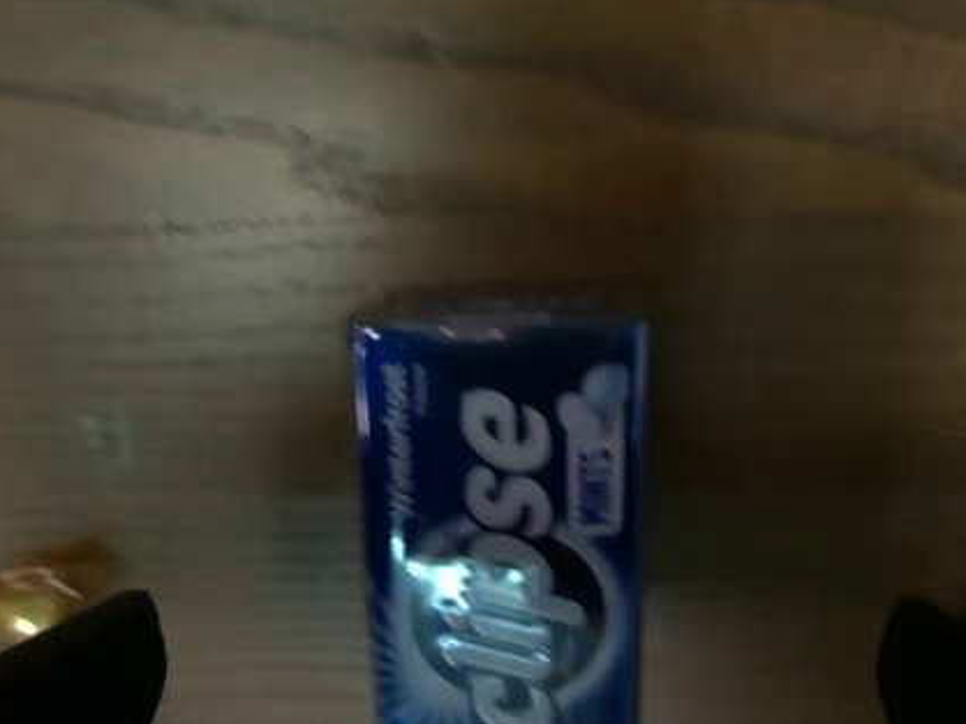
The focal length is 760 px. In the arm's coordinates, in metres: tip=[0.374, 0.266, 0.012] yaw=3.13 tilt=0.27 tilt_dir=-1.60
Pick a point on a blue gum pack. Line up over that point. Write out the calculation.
Blue gum pack: pixel (502, 551)
Going straight down, the gripper lands at: (529, 596)
Error right in the image: about -0.003 m
Error up in the image: about 0.008 m
Image right, in the arm's axes = (cos(yaw), sin(yaw)) = (cos(3.13), sin(3.13)) = (-1.000, 0.012)
Image up, in the arm's axes = (-sin(yaw), cos(yaw)) = (-0.012, -1.000)
Move = error right * image right + error up * image up = -0.003 * (-1.000, 0.012) + 0.008 * (-0.012, -1.000) = (0.003, -0.008) m
Target = tip + move = (0.374, 0.266) + (0.003, -0.008) = (0.377, 0.258) m
Length of the move = sqrt(0.003^2 + (-0.008)^2) = 0.009 m
Lined up before moving (within 0.02 m)? 0.009 < 0.02, so yes
